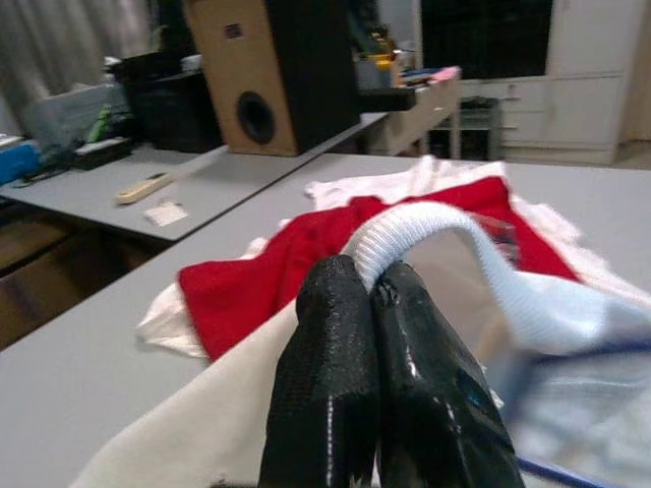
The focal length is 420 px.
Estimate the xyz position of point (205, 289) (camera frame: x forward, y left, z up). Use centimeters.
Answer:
(42.2, 12.1, -4.7)

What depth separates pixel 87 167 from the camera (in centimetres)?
107.5

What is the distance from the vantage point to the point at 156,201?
0.792 m

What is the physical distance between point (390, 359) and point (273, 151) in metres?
0.883

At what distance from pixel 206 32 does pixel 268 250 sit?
2.092 feet

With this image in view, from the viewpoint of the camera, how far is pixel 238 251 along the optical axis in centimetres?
56.7

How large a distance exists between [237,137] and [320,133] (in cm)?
20.0

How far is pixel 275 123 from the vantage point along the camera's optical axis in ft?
2.854

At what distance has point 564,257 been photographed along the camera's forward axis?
1.266 ft

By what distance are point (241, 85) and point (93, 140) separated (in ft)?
1.928

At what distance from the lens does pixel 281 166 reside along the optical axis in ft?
2.767

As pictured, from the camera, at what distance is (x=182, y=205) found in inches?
29.63

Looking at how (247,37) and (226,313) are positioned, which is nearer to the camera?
(226,313)

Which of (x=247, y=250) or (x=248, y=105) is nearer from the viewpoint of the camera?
(x=247, y=250)

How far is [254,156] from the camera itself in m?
0.927

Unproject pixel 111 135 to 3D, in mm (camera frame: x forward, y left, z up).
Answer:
(1208, 628, 319)

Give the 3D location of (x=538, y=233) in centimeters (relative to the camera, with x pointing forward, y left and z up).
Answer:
(40.3, -21.4, 1.0)

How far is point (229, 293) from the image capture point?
41.1cm

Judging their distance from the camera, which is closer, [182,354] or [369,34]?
[182,354]

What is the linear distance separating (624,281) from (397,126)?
818mm

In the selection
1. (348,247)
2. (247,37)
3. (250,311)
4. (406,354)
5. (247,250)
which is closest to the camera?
(406,354)

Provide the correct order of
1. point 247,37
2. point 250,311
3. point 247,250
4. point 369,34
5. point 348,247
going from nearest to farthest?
point 348,247 → point 250,311 → point 247,250 → point 247,37 → point 369,34
